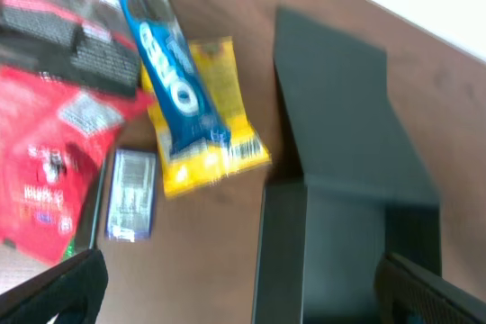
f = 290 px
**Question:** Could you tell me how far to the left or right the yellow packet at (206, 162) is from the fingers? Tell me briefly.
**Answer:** Roughly 1.2 inches left.

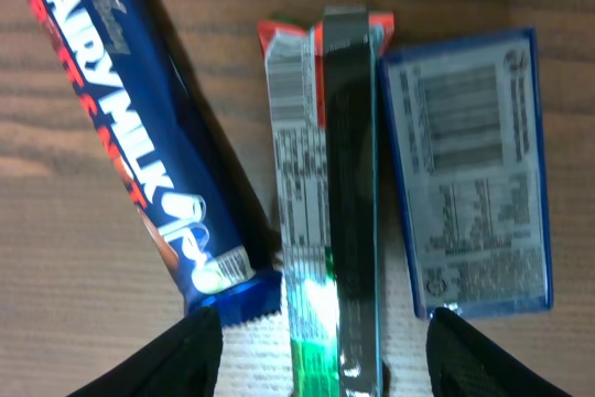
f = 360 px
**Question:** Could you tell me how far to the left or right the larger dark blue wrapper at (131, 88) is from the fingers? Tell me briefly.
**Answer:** Roughly 2.1 inches left.

